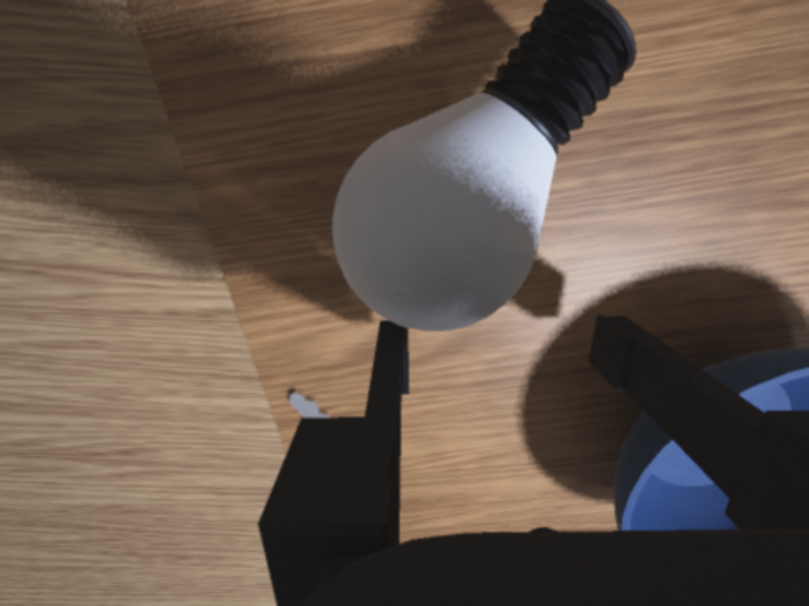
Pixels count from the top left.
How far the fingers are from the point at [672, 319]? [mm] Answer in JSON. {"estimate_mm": 76}
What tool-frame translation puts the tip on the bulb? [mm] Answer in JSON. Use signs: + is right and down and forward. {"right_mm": -18, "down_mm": -55, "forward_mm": -32}
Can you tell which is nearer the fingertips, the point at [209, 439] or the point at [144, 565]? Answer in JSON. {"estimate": "point at [209, 439]"}
